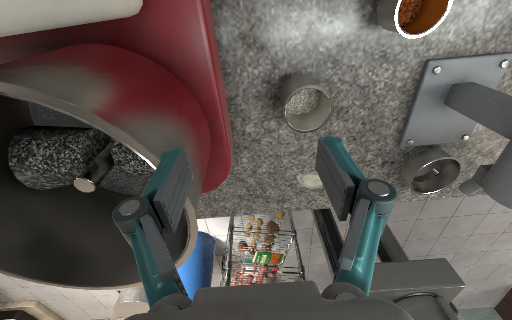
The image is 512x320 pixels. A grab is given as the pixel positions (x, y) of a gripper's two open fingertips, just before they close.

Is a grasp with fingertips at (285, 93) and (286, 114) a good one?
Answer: No

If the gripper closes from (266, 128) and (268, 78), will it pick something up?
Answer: No

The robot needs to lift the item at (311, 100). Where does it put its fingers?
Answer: [[277, 108], [322, 80]]

